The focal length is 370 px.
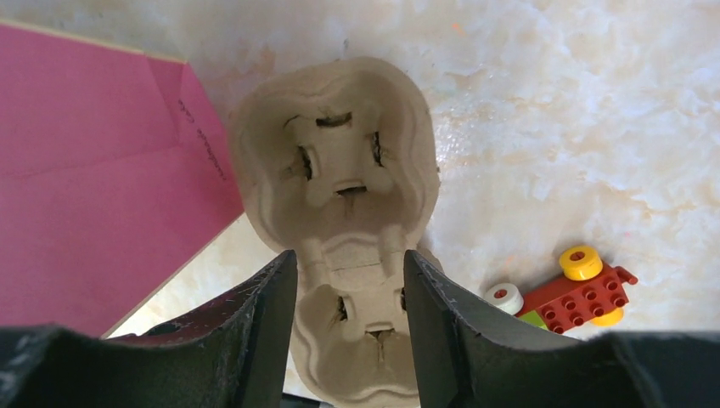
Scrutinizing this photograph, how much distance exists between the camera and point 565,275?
0.950 ft

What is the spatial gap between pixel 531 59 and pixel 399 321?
8.04 inches

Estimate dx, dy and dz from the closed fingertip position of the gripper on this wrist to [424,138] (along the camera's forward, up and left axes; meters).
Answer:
(0.034, 0.054, -0.036)

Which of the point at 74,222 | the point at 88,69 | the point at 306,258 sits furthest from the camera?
the point at 306,258

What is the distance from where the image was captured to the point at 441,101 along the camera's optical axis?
25.8cm

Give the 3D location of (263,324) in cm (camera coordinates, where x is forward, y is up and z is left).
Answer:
(9.0, -2.9, 2.4)

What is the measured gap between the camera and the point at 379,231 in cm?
20.7

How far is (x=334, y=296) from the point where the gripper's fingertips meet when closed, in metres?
0.119

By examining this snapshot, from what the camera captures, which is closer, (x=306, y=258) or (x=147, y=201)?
(x=147, y=201)

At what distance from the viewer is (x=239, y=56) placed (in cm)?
25.1

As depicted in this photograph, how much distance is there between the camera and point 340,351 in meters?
0.261

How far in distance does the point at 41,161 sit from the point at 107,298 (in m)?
0.052

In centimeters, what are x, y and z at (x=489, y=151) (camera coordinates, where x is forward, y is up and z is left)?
(26.8, 4.0, -9.4)

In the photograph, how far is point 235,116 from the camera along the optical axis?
0.183 meters

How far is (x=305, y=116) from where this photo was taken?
21.7 centimetres

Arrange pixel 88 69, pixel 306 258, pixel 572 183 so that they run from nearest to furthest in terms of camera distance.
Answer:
pixel 88 69, pixel 306 258, pixel 572 183

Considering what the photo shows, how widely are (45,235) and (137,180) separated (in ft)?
0.174

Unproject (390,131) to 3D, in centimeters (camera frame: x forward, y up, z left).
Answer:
(20.5, 4.2, -1.7)

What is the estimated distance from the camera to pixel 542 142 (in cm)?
26.6

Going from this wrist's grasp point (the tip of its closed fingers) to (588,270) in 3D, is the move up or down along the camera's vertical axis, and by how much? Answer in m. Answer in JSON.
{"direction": "down", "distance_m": 0.027}

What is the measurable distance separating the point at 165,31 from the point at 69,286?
201mm

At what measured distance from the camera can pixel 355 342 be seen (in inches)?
10.61

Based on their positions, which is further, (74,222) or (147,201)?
(147,201)

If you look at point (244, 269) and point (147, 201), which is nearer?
point (147, 201)

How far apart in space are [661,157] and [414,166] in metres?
0.211

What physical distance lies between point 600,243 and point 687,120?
105 millimetres

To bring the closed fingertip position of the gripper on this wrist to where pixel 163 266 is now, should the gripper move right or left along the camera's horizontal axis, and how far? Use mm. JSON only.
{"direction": "left", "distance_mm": 77}
